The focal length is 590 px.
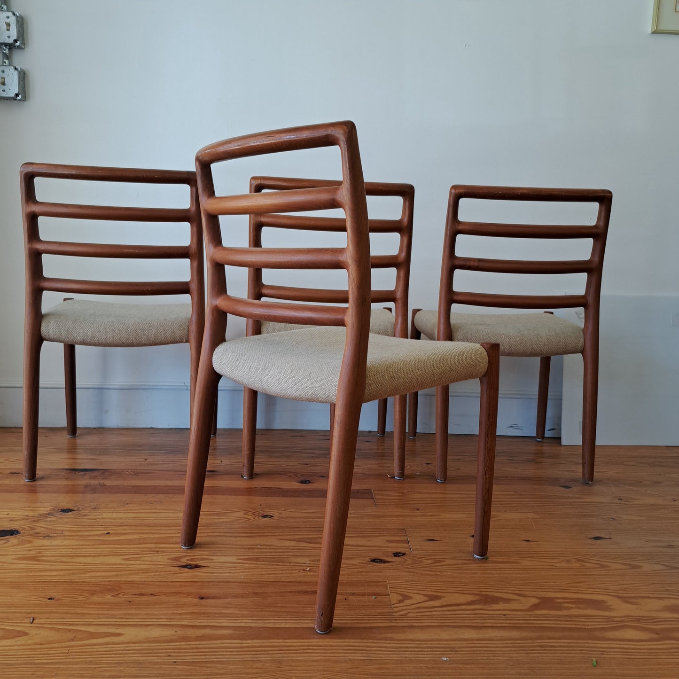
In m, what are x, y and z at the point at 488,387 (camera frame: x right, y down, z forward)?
(0.31, 0.10, 1.21)

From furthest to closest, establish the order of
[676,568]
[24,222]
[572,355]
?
[572,355]
[24,222]
[676,568]

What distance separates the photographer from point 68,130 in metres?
2.17

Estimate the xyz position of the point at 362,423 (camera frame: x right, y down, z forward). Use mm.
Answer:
(90, 327, 2305)

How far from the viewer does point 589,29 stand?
222 cm

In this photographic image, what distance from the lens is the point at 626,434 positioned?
2.18 metres

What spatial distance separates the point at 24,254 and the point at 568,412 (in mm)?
2067

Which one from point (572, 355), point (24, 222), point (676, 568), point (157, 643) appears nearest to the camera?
point (157, 643)

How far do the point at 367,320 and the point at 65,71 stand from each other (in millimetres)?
1849

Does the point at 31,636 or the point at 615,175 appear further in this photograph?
the point at 615,175

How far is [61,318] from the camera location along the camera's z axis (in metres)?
1.63

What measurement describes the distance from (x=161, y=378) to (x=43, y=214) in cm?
86

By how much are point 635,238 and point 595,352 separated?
82cm

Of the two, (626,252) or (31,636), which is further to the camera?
(626,252)

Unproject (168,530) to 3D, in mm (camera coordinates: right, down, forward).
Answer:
(-388, 435, 1343)

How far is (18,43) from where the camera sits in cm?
211

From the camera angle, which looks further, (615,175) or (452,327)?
(615,175)

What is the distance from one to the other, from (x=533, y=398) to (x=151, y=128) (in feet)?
5.84

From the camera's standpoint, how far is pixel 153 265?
226cm

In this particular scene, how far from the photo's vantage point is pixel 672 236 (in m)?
2.30

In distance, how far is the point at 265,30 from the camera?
219 cm

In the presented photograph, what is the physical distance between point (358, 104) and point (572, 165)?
0.86 m

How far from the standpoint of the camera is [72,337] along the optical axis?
1620mm
